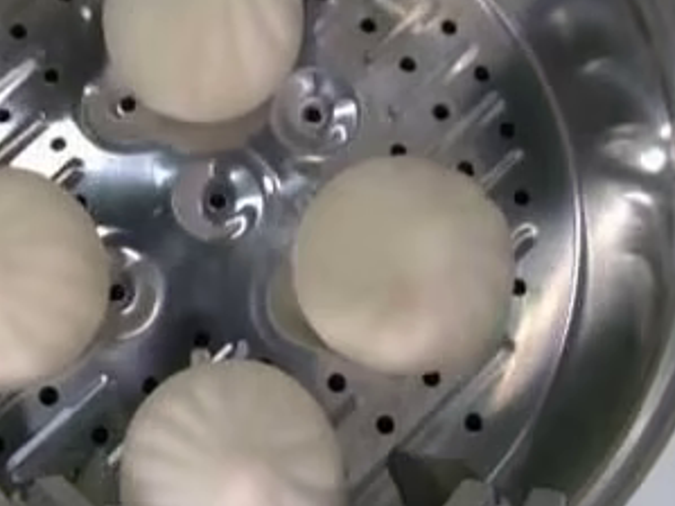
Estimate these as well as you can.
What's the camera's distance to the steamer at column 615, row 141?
27.5 centimetres, roughly.
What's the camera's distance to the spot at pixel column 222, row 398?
23.6 centimetres, roughly.
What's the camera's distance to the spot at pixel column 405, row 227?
24.3 centimetres, roughly.
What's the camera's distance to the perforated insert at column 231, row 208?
28.5 centimetres, roughly.
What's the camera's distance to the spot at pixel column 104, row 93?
28.5 centimetres, roughly.
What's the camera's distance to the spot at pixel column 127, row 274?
27.1 centimetres, roughly.
